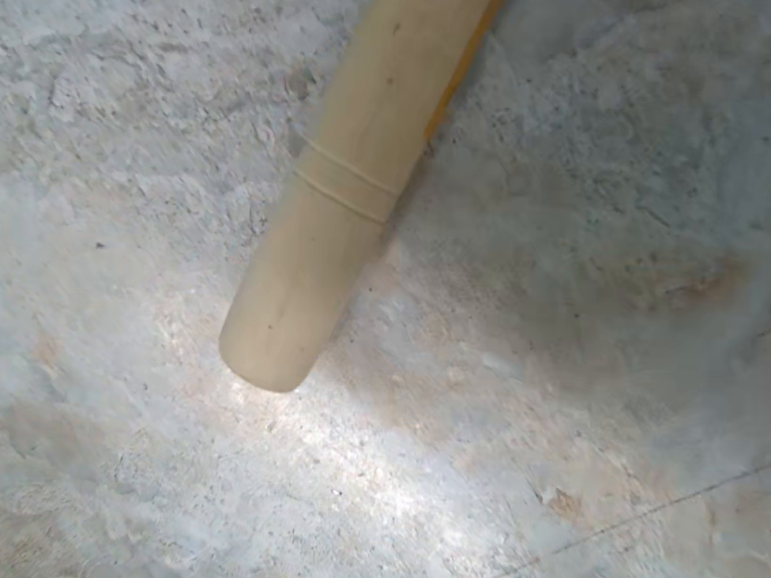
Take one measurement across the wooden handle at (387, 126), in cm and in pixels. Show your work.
Physical size ≈ 2.2 cm
Opposite edges: (324, 97), (427, 145)
Size in the image = √((427 − 324)² + (145 − 97)²) = 114 px
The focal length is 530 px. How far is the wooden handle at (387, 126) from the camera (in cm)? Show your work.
Distance from the camera = focal length × physical size ÷ size in the image = 530 × 2.2 ÷ 114 = 10.2 cm
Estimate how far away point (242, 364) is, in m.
0.120
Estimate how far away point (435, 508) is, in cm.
15.1
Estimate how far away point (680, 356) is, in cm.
12.7
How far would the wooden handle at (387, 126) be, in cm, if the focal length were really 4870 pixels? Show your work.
Distance from the camera = focal length × physical size ÷ size in the image = 4870 × 2.2 ÷ 114 = 94.0 cm
